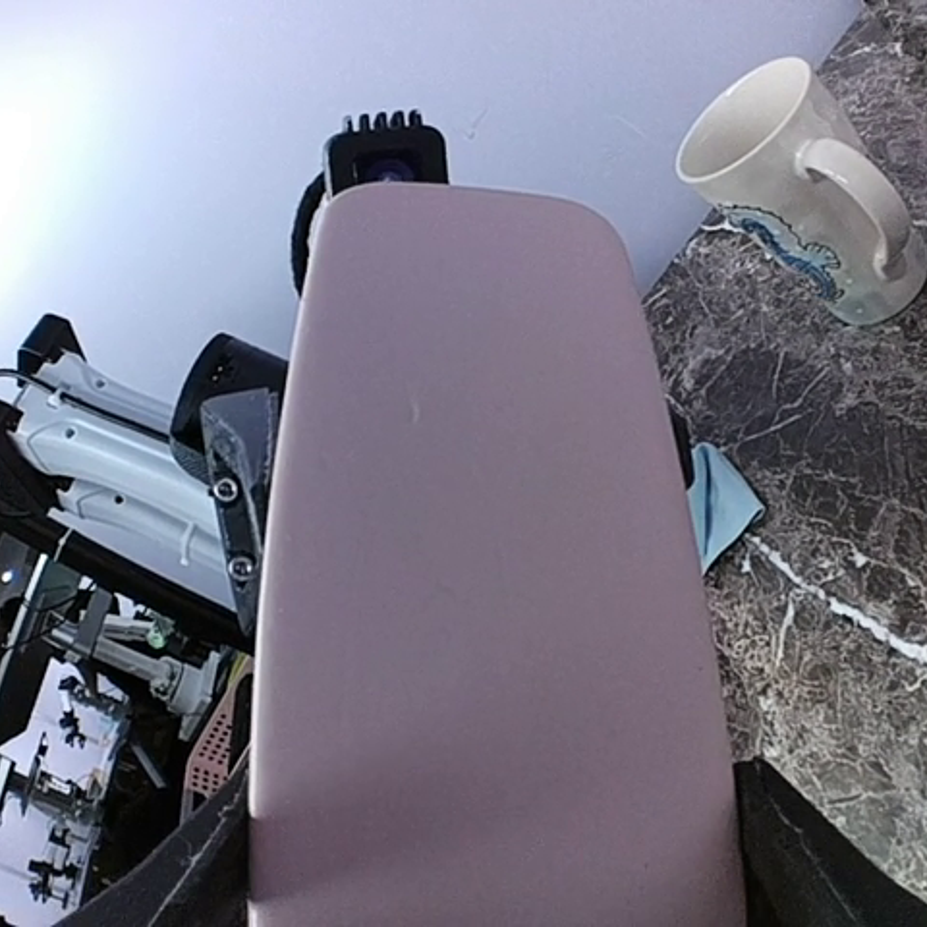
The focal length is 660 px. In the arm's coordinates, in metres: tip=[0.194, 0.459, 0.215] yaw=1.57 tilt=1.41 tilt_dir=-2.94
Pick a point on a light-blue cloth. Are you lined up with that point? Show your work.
Light-blue cloth: at (725, 506)
Spot straight below the gripper: (505, 801)
Gap right in the image ≈ -0.042 m, after correcting for the viewing angle (in raw pixels, the point is right of the landing spot)
Gap up in the image ≈ 0.229 m
Image right, in the arm's axes = (cos(yaw), sin(yaw)) = (cos(1.57), sin(1.57)) = (0.001, 1.000)
Image up, in the arm's axes = (-sin(yaw), cos(yaw)) = (-1.000, 0.001)
Move = gap right × image right + gap up × image up = -0.042 × (0.001, 1.000) + 0.229 × (-1.000, 0.001) = (-0.229, -0.042) m
Goal = tip + move = (0.194, 0.459) + (-0.229, -0.042) = (-0.035, 0.417) m
Length of the move = √((-0.229)² + (-0.042)²) = 0.233 m
Lined up (within 0.02 m)? 0.233 ≥ 0.02, so no
